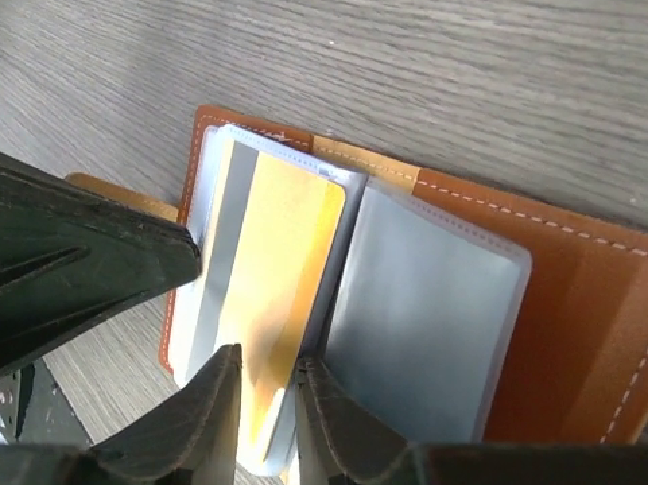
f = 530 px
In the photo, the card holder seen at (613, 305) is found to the right of the gripper.
